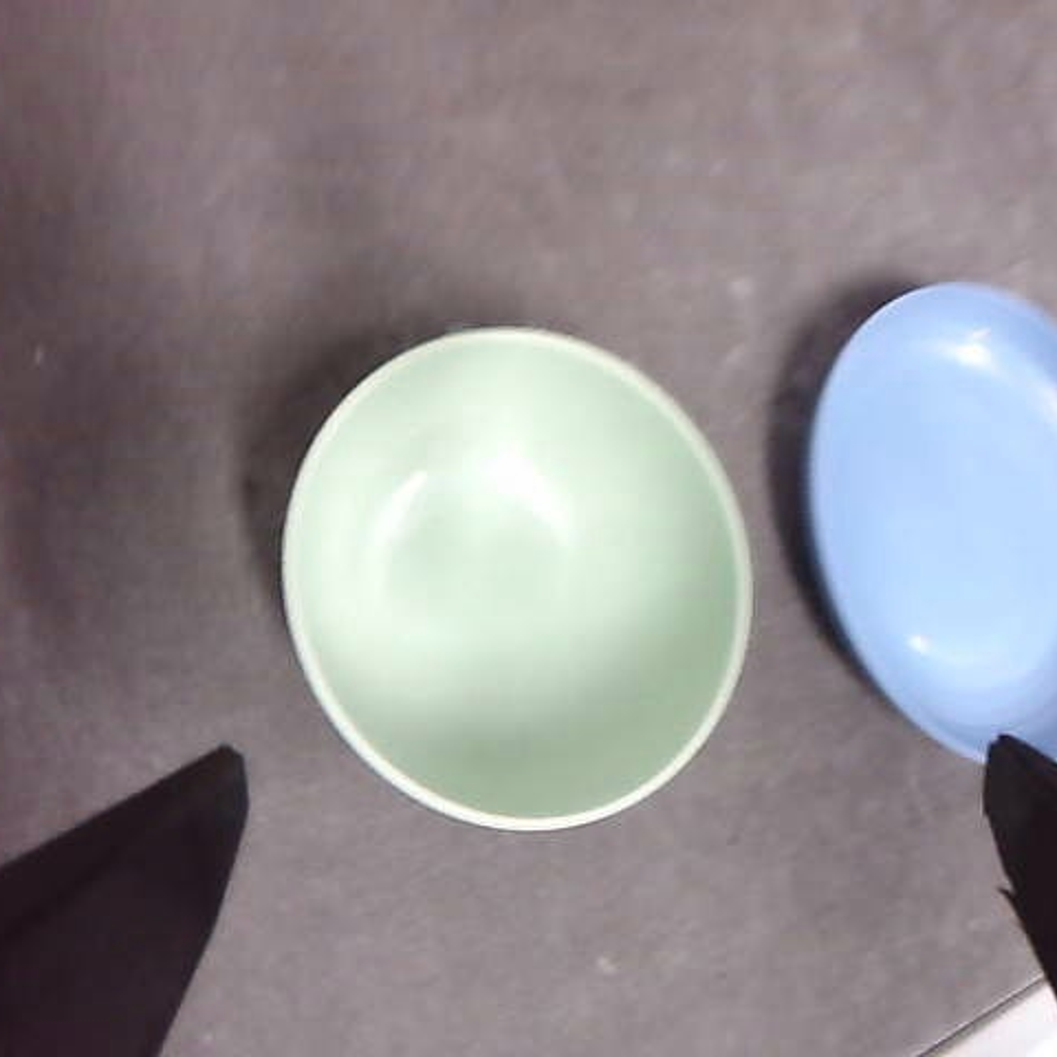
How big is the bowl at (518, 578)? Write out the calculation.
Real size ~ 13.6 cm
Opposite edges: (517, 329), (517, 829)
Apparent size = 829 - 329 = 500 px
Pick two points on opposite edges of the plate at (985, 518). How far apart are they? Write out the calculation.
Real size ~ 19.2 cm
Opposite edges: (985, 287), (985, 752)
Apparent size = 752 - 287 = 465 px
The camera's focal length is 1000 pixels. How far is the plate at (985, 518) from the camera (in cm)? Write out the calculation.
Depth = focal length * real size / apparent size = 1000 * 19.2 / 465 = 41.3 cm
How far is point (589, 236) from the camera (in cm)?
36.5
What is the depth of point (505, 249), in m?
0.348
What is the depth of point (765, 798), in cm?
36.1
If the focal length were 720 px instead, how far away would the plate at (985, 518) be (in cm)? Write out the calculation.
Depth = focal length * real size / apparent size = 720 * 19.2 / 465 = 29.7 cm
